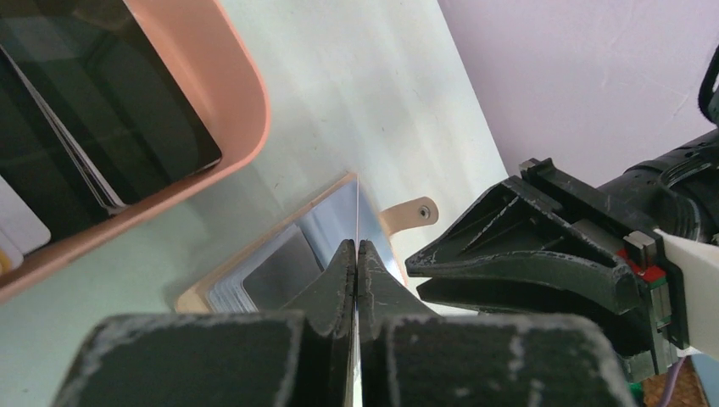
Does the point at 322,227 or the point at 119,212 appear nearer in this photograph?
the point at 119,212

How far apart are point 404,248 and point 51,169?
0.24 m

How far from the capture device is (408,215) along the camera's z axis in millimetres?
284

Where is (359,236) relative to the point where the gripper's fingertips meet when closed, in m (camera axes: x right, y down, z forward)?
(0.001, 0.004, 0.105)

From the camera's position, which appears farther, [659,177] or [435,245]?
[435,245]

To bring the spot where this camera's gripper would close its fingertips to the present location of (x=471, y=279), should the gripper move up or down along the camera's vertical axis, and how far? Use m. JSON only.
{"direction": "down", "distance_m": 0.028}

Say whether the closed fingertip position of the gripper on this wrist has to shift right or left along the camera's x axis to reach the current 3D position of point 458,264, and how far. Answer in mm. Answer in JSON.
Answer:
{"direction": "right", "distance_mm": 56}

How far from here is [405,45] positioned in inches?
16.28

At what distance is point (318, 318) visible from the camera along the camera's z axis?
0.241ft

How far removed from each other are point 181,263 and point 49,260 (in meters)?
0.07

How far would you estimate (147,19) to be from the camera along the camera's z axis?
0.17m

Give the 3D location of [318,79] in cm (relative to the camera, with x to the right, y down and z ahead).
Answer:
(-3.2, -9.5, 27.5)

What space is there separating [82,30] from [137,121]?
0.130 feet

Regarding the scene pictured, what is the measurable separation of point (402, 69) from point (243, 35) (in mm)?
205

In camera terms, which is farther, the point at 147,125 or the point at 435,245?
the point at 435,245

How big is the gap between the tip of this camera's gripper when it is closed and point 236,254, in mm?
75

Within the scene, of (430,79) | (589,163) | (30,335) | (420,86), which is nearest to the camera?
(30,335)

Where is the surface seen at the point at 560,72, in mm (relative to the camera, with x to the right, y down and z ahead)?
(313, -208, 569)

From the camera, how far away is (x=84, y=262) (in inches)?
5.44

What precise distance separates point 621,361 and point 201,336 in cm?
18.5

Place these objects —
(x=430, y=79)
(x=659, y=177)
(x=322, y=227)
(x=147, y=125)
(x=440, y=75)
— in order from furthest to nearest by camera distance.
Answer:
(x=440, y=75) → (x=430, y=79) → (x=322, y=227) → (x=659, y=177) → (x=147, y=125)

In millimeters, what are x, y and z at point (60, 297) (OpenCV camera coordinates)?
(-109, 33, 131)

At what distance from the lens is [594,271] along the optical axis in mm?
143

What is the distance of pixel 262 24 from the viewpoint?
0.797 feet

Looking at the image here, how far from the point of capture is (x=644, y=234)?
5.66 inches

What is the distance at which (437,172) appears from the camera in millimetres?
397
